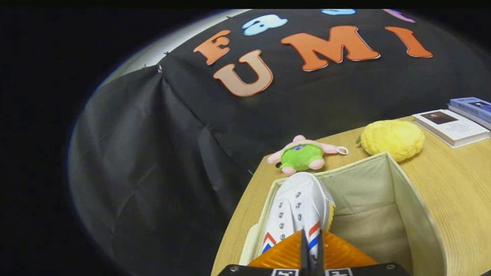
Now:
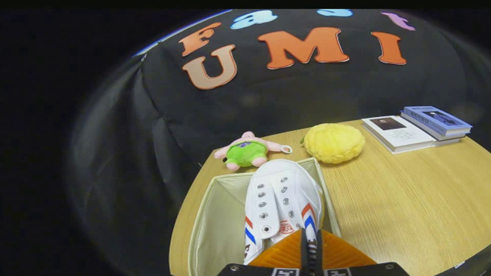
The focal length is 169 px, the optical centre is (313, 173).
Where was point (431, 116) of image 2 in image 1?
[478, 107]
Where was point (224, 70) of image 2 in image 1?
[259, 76]
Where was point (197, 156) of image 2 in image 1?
[246, 164]
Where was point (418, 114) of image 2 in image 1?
[466, 105]
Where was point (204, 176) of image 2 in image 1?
[257, 183]
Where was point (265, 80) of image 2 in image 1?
[305, 82]
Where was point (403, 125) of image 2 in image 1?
[454, 118]
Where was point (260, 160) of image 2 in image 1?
[318, 162]
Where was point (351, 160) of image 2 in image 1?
[413, 157]
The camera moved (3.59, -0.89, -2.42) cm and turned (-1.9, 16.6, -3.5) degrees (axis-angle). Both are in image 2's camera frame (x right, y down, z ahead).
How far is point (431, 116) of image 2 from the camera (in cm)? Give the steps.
In image 1: (478, 107)
Lens distortion: too large to triangulate
Depth ≈ 45.8 cm
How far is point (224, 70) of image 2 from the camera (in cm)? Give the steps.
In image 1: (259, 76)
Lens distortion: too large to triangulate
Depth ≈ 54.2 cm
